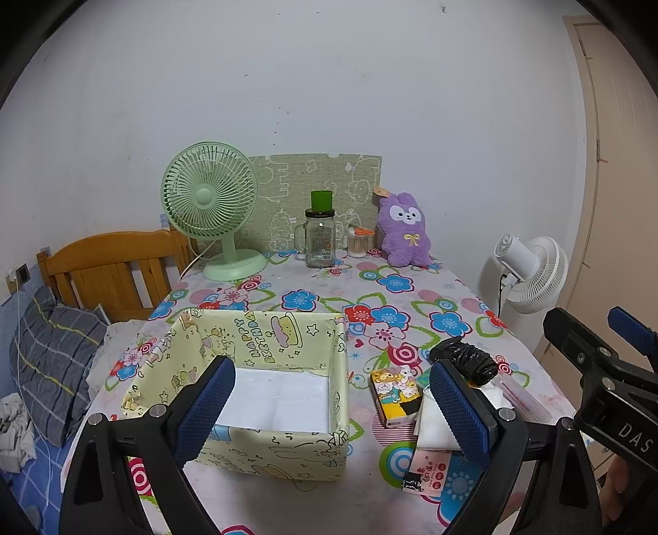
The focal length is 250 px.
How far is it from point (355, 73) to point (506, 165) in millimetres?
594

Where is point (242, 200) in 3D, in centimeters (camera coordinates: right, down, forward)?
(-18.0, -17.6, 47.0)

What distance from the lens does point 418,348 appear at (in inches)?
14.18

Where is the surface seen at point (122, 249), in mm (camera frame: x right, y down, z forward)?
(-699, -127, 628)

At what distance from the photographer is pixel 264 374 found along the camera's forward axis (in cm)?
30.3

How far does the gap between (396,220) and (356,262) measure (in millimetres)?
155

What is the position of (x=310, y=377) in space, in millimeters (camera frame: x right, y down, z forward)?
(-26, 113, 303)

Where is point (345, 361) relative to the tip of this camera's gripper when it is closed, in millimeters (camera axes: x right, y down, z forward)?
(12, 30, 85)

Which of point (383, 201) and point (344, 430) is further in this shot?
point (383, 201)

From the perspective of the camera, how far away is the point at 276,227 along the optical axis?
711 mm

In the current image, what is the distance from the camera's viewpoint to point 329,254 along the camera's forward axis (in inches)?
24.33

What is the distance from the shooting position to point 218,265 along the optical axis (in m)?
0.59

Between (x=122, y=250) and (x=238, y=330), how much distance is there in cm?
70.7

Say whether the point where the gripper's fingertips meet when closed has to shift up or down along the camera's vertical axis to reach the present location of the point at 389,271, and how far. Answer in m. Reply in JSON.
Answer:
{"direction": "up", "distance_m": 0.073}

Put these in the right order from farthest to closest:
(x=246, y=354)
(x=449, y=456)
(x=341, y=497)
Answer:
(x=246, y=354), (x=449, y=456), (x=341, y=497)

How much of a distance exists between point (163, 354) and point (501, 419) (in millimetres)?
280

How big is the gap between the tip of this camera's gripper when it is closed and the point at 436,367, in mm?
55

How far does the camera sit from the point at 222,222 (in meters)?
0.48

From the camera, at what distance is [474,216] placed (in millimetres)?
747

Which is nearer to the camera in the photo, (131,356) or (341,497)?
(341,497)

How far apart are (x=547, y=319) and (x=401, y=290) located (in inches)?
16.79

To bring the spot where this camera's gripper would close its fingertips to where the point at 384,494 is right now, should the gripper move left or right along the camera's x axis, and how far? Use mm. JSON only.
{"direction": "right", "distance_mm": 50}

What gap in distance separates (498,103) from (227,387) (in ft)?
3.37

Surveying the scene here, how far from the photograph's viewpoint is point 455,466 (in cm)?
19.3

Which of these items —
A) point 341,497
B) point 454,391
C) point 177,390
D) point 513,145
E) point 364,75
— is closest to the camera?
point 454,391

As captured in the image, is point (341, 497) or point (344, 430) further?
point (341, 497)

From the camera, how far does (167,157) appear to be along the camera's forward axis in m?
0.56
